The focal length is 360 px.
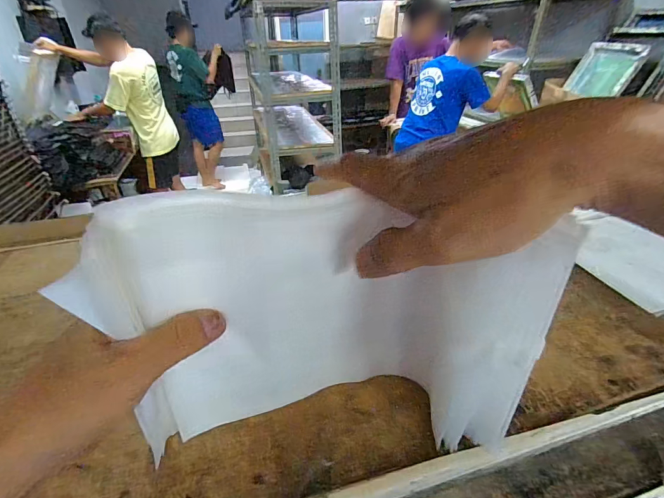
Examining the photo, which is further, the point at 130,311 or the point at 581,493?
the point at 581,493

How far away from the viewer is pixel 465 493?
1.687ft

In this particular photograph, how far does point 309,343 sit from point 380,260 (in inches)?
4.03

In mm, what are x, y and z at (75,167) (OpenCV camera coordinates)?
(-1393, -439, 1910)

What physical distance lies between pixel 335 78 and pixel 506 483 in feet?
8.21

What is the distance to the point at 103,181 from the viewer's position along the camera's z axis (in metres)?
2.07

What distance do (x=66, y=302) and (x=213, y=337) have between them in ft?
0.26

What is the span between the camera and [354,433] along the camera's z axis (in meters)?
0.26

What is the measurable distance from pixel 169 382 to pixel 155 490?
0.221 feet

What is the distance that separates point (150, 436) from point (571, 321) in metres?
0.39

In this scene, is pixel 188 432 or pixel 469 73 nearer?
pixel 188 432

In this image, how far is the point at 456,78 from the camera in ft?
7.01

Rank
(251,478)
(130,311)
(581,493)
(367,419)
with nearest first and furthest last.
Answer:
(130,311) < (251,478) < (367,419) < (581,493)

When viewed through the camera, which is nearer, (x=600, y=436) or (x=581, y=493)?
(x=581, y=493)

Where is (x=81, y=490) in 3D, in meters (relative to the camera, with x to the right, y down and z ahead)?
(-0.163, 0.157, 0.230)

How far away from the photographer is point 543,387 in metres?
0.30

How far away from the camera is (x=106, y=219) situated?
161 mm

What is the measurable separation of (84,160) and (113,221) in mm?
2258

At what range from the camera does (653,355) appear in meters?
0.32

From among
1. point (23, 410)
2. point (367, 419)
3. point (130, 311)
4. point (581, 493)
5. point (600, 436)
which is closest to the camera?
point (130, 311)

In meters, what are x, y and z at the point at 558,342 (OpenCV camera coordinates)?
(0.217, 0.090, 0.345)

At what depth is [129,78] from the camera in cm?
237.1

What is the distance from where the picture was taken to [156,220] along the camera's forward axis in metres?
0.18
